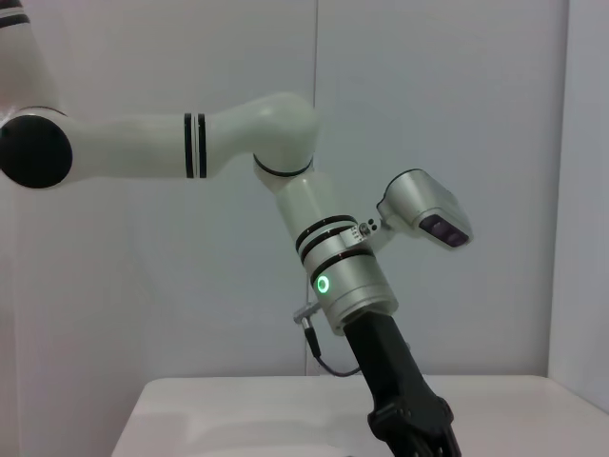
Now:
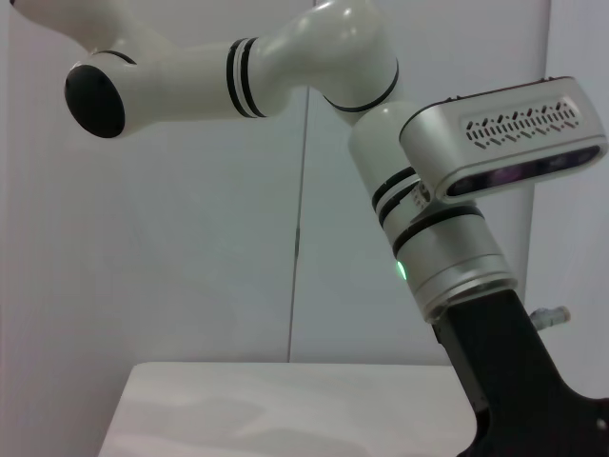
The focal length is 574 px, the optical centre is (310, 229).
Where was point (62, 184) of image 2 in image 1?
[68, 203]
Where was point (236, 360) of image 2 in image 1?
[251, 373]
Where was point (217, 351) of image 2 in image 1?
[231, 365]
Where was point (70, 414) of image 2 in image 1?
[88, 431]
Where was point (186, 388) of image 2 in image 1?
[198, 407]
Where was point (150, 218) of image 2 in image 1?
[158, 234]
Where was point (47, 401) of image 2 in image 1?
[64, 419]
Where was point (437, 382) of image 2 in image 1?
[459, 393]
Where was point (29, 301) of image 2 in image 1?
[43, 321]
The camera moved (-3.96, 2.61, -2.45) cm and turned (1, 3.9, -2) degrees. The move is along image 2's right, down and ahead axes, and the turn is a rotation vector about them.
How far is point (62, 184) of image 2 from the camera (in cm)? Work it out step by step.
In image 1: (68, 203)
Lens distortion: small
Without the rotation = (68, 203) rotated by (-1, -3.9, 2) degrees = (22, 203)
Shift in x = 22 − 62 = -40 px
Pixels from centre = 22 − 310 = -288 px
Depth = (focal length × move right − pixels from centre × move ahead) / shift = (574 × (-3.96) − (-288) × (-2.45)) / (-40) = (-2273.04 − 705.6) / (-40) = -2978.64 / (-40) = 74.5 cm
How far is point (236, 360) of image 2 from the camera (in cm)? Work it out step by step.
In image 1: (251, 373)
Lens distortion: small
Without the rotation = (251, 373) rotated by (-1, -3.9, 2) degrees = (206, 382)
Shift in x = 206 − 236 = -30 px
Pixels from centre = 206 − 310 = -104 px
Depth = (focal length × move right − pixels from centre × move ahead) / shift = (574 × (-3.96) − (-104) × (-2.45)) / (-30) = (-2273.04 − 254.8) / (-30) = -2527.84 / (-30) = 84.3 cm
